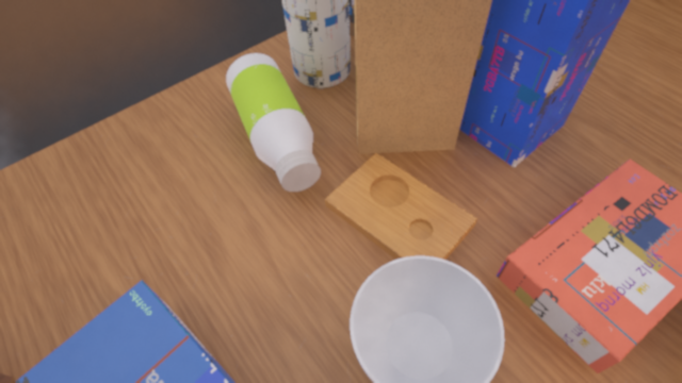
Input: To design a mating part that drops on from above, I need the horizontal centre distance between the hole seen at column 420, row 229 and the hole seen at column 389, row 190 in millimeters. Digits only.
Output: 38
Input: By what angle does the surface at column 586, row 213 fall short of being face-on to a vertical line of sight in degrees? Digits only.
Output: 0
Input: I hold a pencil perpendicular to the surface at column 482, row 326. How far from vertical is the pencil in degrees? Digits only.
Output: 65
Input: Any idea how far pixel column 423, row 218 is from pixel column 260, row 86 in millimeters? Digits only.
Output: 159
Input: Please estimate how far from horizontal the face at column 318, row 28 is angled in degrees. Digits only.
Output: 90
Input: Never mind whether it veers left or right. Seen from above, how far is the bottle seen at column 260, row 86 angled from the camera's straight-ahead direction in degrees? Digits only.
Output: 20
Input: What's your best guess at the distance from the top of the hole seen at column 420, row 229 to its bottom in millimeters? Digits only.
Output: 5
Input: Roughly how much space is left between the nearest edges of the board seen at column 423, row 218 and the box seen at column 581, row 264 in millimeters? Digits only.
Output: 31
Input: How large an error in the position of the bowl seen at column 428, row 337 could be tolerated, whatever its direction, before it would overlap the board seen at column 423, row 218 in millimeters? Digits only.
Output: 13
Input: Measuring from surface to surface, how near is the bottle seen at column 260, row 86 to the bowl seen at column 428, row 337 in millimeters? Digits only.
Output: 94
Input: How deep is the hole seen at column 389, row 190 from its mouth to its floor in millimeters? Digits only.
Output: 6
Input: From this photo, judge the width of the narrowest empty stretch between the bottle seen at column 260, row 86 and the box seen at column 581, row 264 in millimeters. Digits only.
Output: 138
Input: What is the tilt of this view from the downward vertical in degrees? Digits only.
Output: 35
